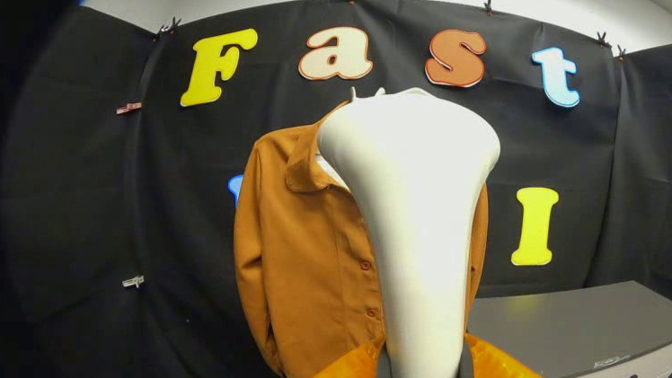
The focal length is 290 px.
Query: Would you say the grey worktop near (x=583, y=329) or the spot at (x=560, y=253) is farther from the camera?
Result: The more distant is the spot at (x=560, y=253).
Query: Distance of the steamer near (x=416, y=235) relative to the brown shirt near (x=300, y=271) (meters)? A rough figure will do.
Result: Roughly 0.41 m.
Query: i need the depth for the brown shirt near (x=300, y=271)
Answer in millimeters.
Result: 475 mm from the camera.
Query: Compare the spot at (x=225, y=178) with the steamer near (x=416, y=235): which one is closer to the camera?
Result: the steamer near (x=416, y=235)
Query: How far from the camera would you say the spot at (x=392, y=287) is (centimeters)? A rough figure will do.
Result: Looks like 11 cm.
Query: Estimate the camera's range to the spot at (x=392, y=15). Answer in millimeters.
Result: It's 856 mm away.
